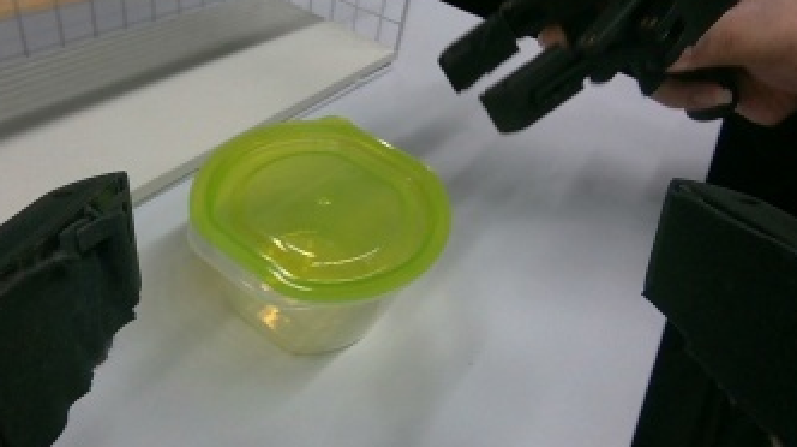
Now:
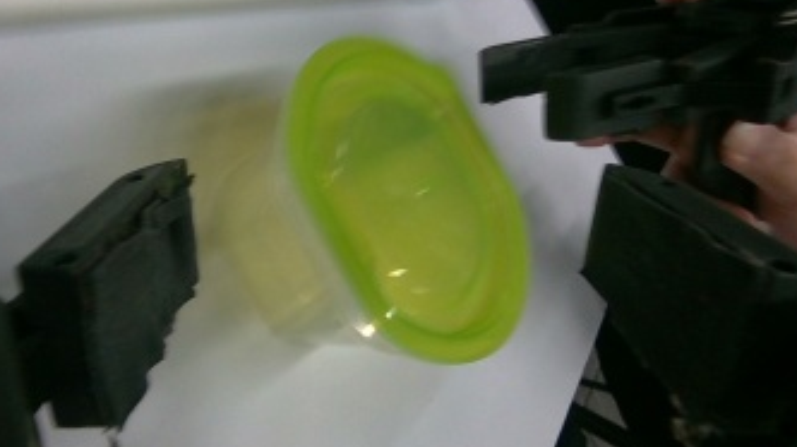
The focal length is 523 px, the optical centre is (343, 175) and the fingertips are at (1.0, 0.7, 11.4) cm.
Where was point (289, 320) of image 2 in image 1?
[307, 343]
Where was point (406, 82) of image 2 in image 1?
[298, 140]
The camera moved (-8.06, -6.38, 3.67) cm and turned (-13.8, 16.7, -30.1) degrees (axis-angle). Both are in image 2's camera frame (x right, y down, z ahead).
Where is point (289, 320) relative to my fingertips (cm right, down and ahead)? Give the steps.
In image 1: (307, 343)
Lens distortion: small
Without the rotation = (307, 343) rotated by (13.8, -16.7, 30.1) degrees = (105, 142)
Shift in x = 105 − 289 = -184 px
Pixels from centre = 105 − 343 = -238 px
Depth = (focal length × move right − pixels from centre × move ahead) / shift = (523 × (-8.06) − (-238) × 3.67) / (-184) = (-4215.38 − (-873.46)) / (-184) = -3341.92 / (-184) = 18.2 cm
Right of the camera = (x − centre x) × depth / focal length = (289 − 343) × 18.2 / 523 = -1.9 cm
Down from the camera = (y − centre y) × depth / focal length = (320 − 175) × 18.2 / 523 = 5.0 cm
From the fingertips = (right, down, depth) − fingertips = (-1.9, 5.0, 18.2) − (1.0, 0.7, 11.4) = (-2.9, 4.3, 6.8) cm
Between the fingers? no
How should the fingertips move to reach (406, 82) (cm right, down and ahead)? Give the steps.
In image 1: (298, 140)
Lens distortion: small
Without the rotation = (298, 140) rotated by (13.8, -16.7, 30.1) degrees = (199, -56)
Shift in x = 199 − 406 = -207 px
Pixels from centre = 199 − 343 = -144 px
Depth = (focal length × move right − pixels from centre × move ahead) / shift = (523 × (-8.06) − (-144) × 3.67) / (-207) = (-4215.38 − (-528.48)) / (-207) = -3686.9 / (-207) = 17.8 cm
Right of the camera = (x − centre x) × depth / focal length = (406 − 343) × 17.8 / 523 = 2.1 cm
Down from the camera = (y − centre y) × depth / focal length = (82 − 175) × 17.8 / 523 = -3.2 cm
From the fingertips = (right, down, depth) − fingertips = (2.1, -3.2, 17.8) − (1.0, 0.7, 11.4) = (1.1, -3.9, 6.4) cm
Between the fingers? no
